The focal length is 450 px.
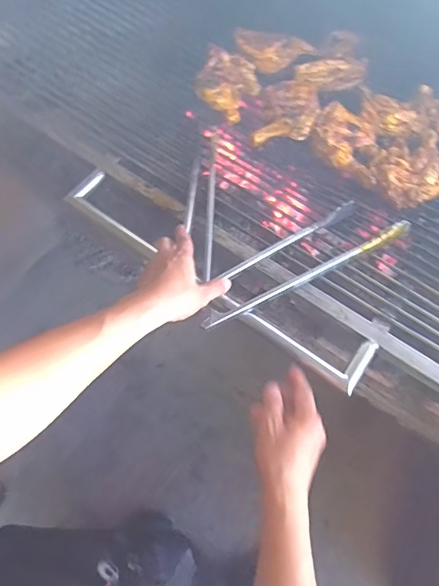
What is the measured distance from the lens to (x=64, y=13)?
1.00m

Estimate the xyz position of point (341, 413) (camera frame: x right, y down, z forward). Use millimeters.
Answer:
(395, 390, 1447)

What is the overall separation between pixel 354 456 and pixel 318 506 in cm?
19.3

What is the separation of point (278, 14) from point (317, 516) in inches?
54.70

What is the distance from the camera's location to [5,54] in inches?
38.95

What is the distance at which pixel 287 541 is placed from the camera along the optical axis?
432 mm

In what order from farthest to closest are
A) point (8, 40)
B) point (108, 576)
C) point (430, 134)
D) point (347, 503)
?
1. point (347, 503)
2. point (8, 40)
3. point (430, 134)
4. point (108, 576)

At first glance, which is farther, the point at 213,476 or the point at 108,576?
the point at 213,476

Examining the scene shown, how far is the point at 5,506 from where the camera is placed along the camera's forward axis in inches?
53.02

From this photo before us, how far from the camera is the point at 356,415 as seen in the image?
4.650ft

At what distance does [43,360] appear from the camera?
0.42m

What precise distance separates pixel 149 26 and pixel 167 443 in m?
1.19

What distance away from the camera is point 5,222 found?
5.113ft

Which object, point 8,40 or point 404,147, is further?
point 8,40

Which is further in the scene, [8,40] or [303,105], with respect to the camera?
[8,40]

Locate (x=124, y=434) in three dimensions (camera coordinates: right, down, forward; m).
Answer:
(-0.312, 0.463, 1.467)

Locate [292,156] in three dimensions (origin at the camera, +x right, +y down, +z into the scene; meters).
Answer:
(0.138, -0.258, 0.844)

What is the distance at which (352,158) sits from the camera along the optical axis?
2.435 ft

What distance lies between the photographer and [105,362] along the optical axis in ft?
1.56

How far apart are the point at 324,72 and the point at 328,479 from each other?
117.3 cm

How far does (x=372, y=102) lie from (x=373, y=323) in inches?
16.06

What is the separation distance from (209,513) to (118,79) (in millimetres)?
1228

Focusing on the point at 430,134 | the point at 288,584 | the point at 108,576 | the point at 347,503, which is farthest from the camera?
the point at 347,503
